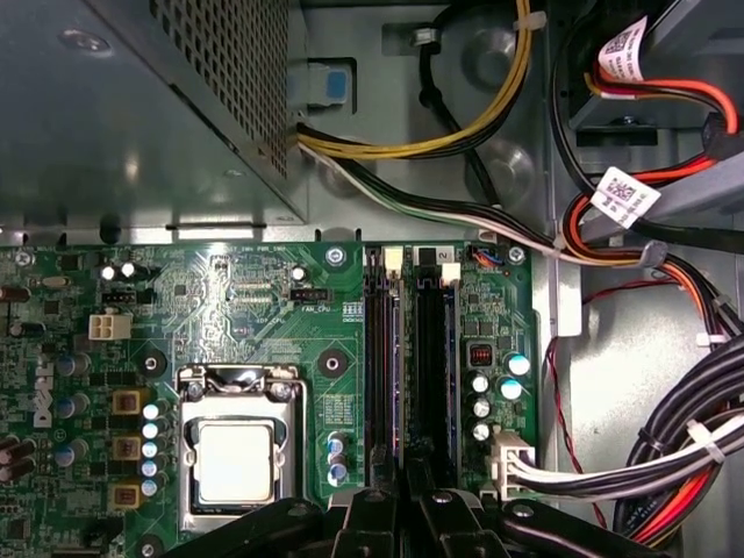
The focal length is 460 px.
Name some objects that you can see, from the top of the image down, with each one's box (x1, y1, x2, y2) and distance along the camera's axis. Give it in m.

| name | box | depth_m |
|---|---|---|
| yellow cable | [299, 0, 532, 160] | 0.148 |
| white cable tie | [513, 10, 548, 31] | 0.139 |
| white cable tie | [546, 231, 567, 259] | 0.171 |
| green motherboard | [0, 242, 537, 558] | 0.186 |
| thin red wire | [545, 279, 677, 529] | 0.190 |
| white power connector | [88, 313, 133, 341] | 0.187 |
| white cable tie | [696, 332, 729, 348] | 0.144 |
| black cable bundle | [614, 335, 744, 536] | 0.129 |
| silver CPU processor | [177, 365, 308, 532] | 0.180 |
| white cable tie | [687, 420, 725, 464] | 0.127 |
| white power connector | [487, 431, 535, 501] | 0.159 |

